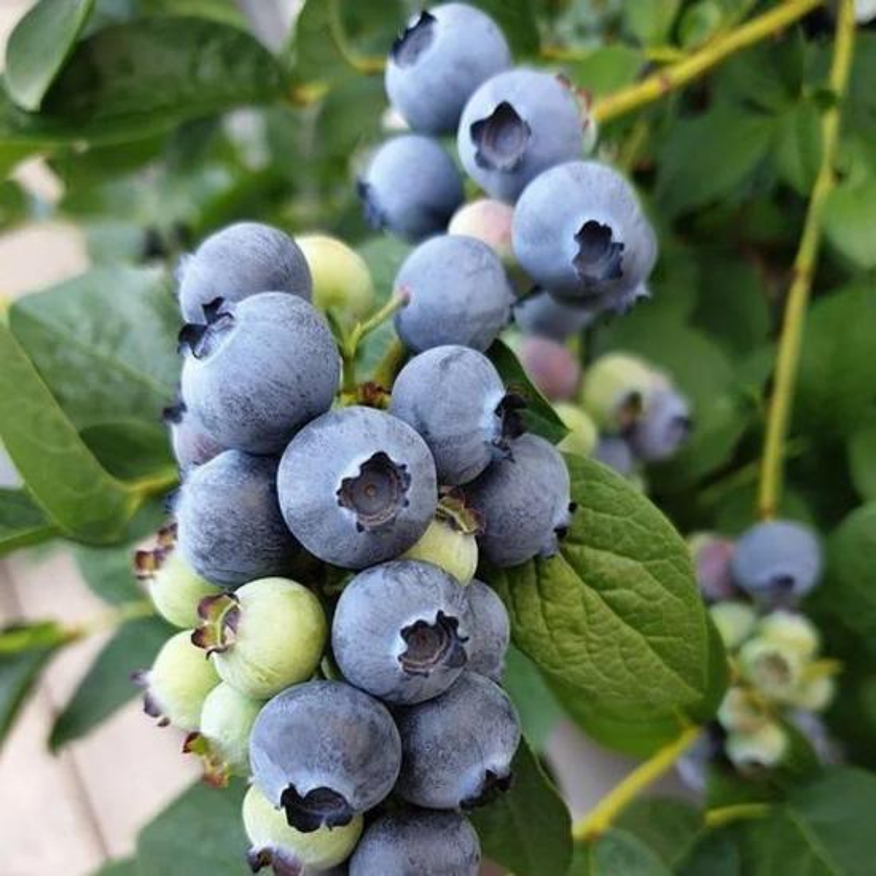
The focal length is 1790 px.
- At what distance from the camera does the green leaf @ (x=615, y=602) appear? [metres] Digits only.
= 0.213
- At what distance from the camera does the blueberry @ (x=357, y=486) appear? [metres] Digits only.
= 0.177
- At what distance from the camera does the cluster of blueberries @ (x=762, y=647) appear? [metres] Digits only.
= 0.258
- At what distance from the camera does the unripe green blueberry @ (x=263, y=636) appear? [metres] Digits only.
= 0.178
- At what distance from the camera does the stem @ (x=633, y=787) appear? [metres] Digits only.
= 0.253
